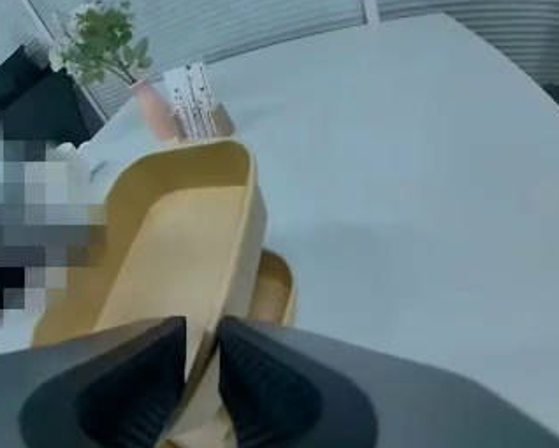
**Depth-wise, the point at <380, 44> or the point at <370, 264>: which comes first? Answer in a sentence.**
The point at <370, 264> is in front.

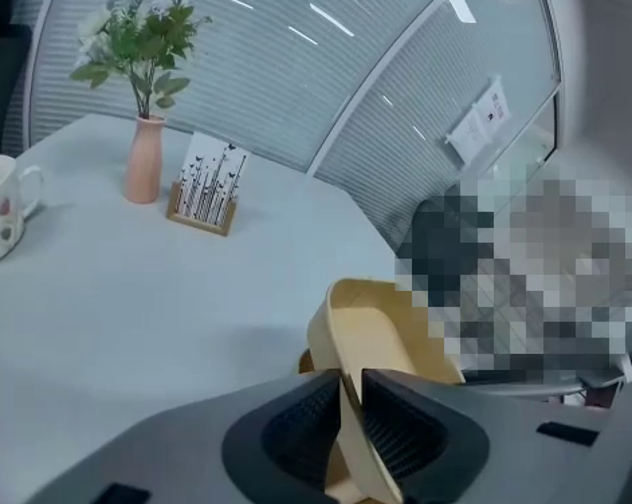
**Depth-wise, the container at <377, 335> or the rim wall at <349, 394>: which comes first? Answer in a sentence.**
The rim wall is in front.

